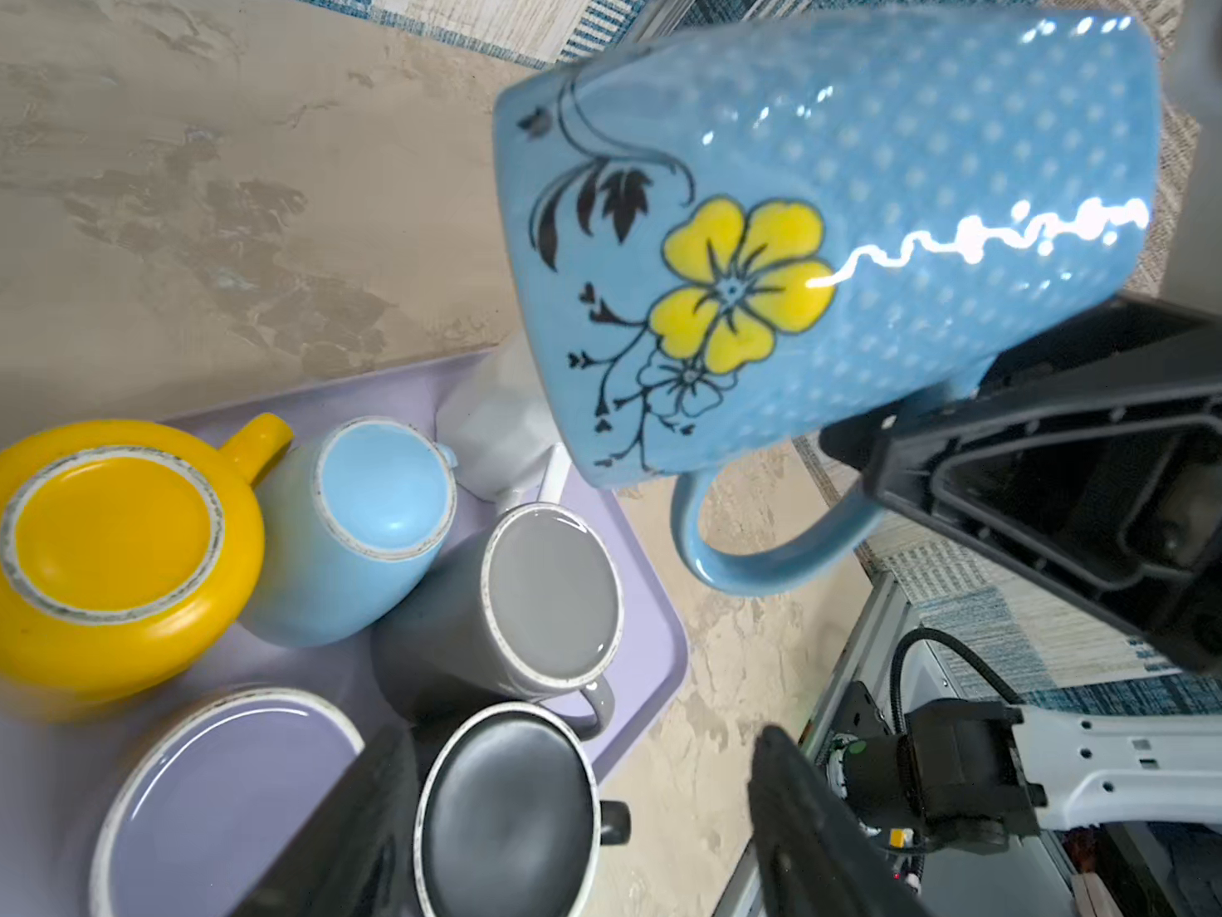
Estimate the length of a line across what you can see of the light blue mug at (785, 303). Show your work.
Real size ≈ 10.4 cm
Endpoints: (528, 340), (1138, 254)
Size in the image = √((1138 − 528)² + (340 − 254)²) = 616 px
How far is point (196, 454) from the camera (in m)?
0.19
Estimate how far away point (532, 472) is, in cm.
34.3
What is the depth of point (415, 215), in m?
0.44
